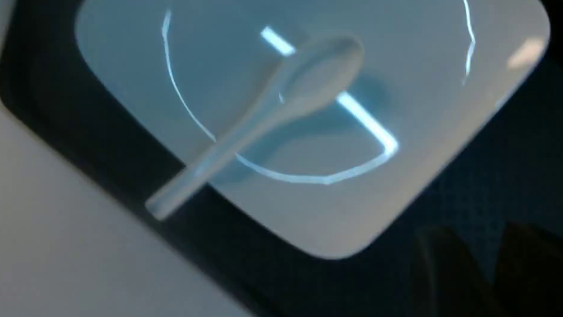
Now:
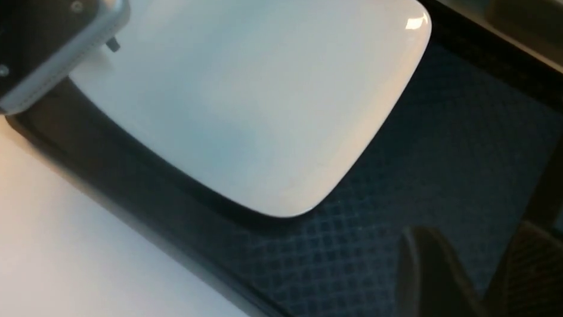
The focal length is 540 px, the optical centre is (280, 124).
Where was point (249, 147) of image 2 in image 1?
[294, 157]
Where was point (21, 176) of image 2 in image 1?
[21, 165]
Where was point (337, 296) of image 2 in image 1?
out of view
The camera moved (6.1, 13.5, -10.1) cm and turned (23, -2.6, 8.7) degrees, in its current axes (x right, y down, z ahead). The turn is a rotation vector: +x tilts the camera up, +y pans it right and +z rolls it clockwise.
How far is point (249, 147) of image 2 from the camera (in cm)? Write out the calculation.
In image 1: (294, 157)
Lens distortion: small
Corrected for the turn = (294, 157) rotated by (-23, 2.6, -8.7) degrees = (345, 388)
Shift in y = 388 - 147 = 241 px
Pixels from centre = 388 - 124 = 264 px
Depth = (focal length × move down - pixels from centre × move ahead) / shift = (540 × 13.5 - 264 × (-10.1)) / 241 = (7290 - (-2666.4)) / 241 = 9956.4 / 241 = 41.3 cm
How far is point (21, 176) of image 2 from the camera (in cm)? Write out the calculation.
In image 1: (21, 165)
Lens distortion: small
Corrected for the turn = (21, 165) rotated by (-23, 2.6, -8.7) degrees = (46, 443)
Shift in y = 443 - 176 = 267 px
Pixels from centre = 443 - 124 = 319 px
Depth = (focal length × move down - pixels from centre × move ahead) / shift = (540 × 13.5 - 319 × (-10.1)) / 267 = (7290 - (-3221.9)) / 267 = 10511.9 / 267 = 39.4 cm
